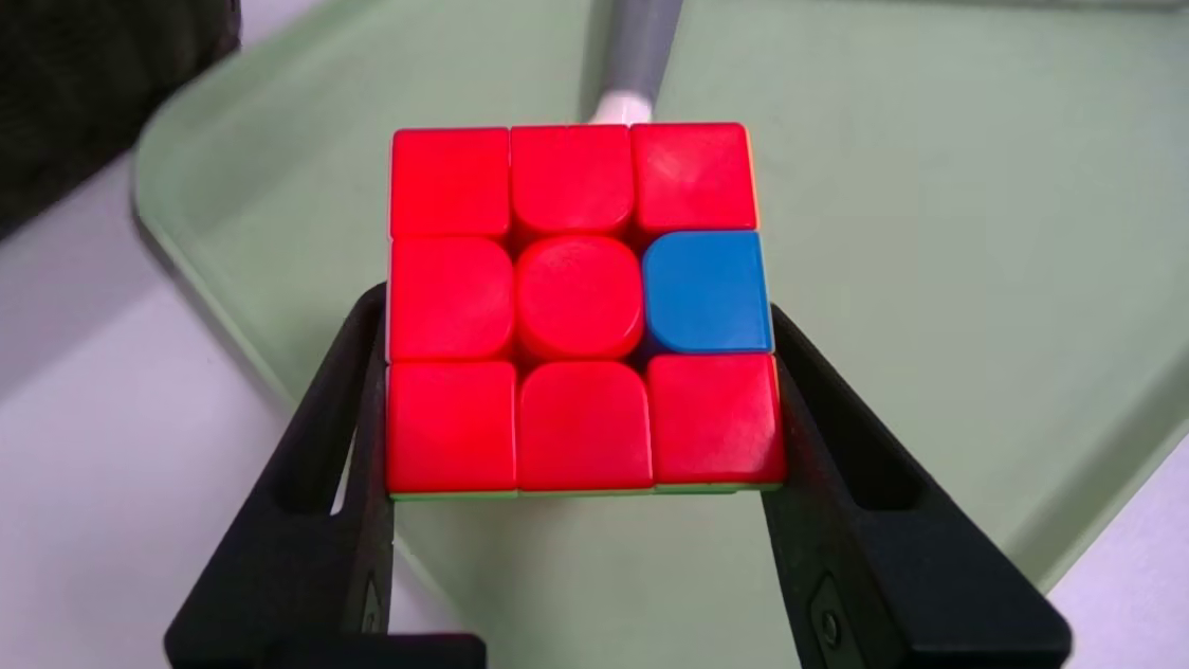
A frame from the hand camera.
Would you mind estimating how wide the cube is in inches? My estimate is 2.4 inches.
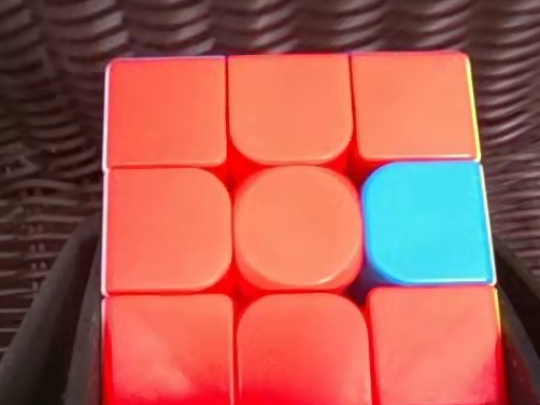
Would you mind estimating how wide the puzzle cube is in inches? My estimate is 0.8 inches.
